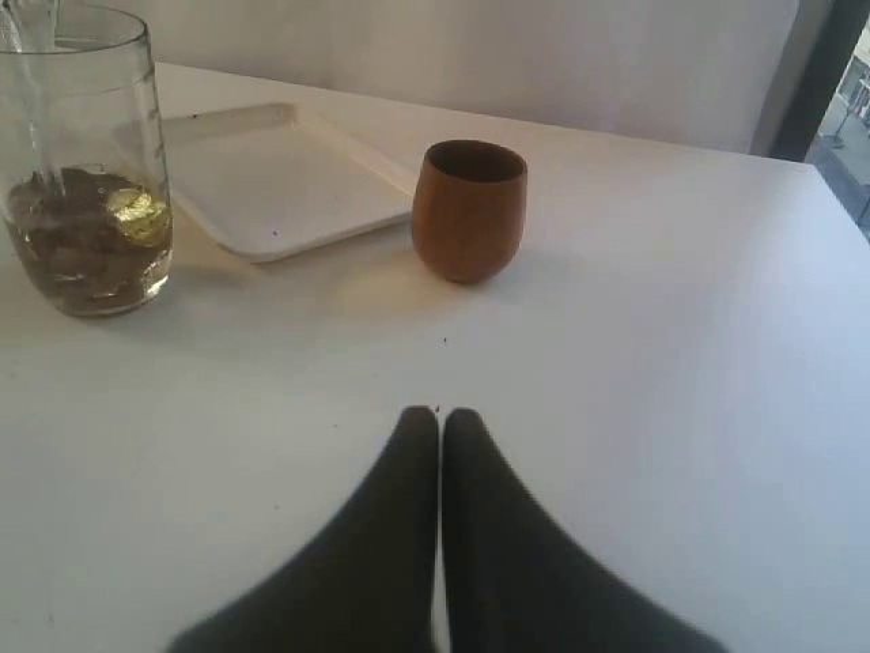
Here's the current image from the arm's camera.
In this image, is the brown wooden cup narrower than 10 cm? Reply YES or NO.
YES

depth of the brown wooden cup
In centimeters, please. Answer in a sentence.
The z-distance from the camera to the brown wooden cup is 39.8 cm.

